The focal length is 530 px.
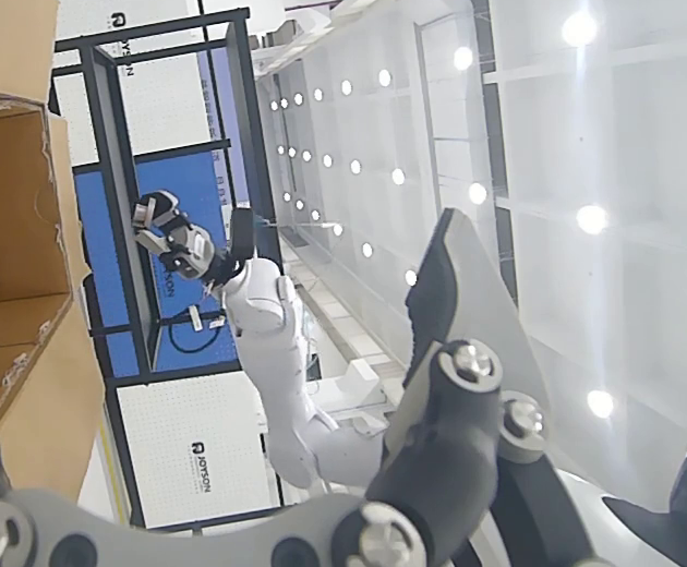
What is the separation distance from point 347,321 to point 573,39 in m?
3.814

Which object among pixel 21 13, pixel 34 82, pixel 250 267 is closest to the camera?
pixel 21 13

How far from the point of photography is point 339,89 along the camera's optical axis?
6.617 meters

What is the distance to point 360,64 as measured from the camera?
6289 millimetres

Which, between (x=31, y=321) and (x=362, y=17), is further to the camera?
(x=362, y=17)

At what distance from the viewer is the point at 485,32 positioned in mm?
5225

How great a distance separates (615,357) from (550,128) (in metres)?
1.994

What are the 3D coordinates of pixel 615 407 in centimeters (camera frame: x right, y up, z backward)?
(221.8, -99.9, -527.8)

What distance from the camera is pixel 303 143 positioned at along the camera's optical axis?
6.794 m

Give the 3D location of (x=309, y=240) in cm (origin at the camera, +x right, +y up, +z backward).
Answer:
(-43.9, 56.4, -718.2)

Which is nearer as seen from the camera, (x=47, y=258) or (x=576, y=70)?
(x=47, y=258)

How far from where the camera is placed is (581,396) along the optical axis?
5438 millimetres

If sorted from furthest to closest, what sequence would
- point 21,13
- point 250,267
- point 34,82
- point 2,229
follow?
point 250,267 → point 2,229 → point 34,82 → point 21,13

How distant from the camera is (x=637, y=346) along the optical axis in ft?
16.652

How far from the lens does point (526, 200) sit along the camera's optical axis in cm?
540.0

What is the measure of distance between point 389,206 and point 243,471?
3.923 metres

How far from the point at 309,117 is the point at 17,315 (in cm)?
657.7

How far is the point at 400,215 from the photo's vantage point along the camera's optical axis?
650.1cm

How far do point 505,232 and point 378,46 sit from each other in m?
2.475

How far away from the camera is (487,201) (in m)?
5.664

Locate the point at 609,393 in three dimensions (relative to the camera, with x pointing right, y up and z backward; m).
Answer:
(2.171, -0.884, -5.273)

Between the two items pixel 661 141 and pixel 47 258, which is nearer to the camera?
pixel 47 258

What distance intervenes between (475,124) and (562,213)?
114.4 centimetres
